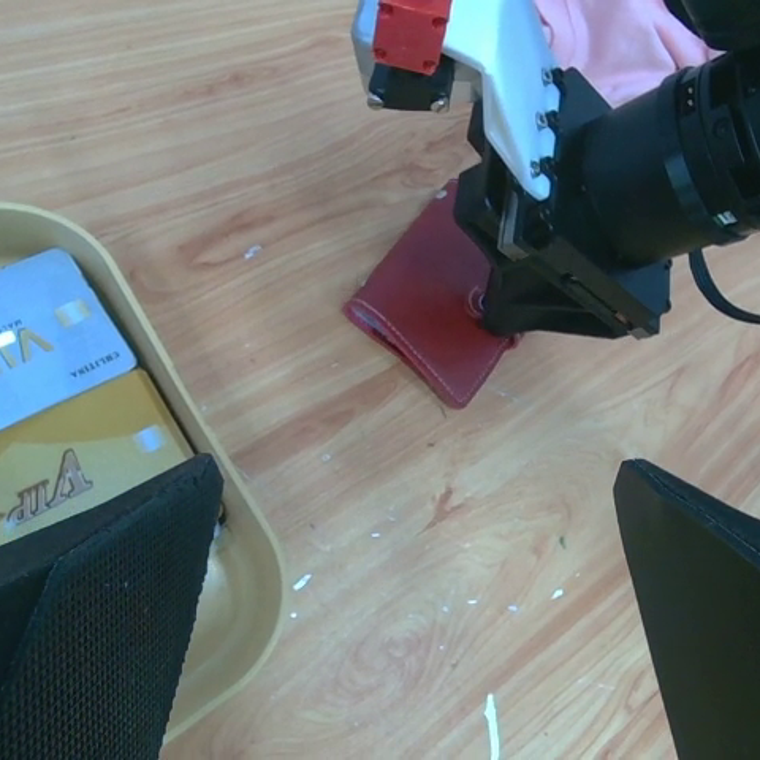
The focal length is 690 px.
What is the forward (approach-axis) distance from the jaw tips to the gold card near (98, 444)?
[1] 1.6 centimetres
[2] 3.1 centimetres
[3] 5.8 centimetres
3
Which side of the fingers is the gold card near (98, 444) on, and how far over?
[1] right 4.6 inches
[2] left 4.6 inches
2
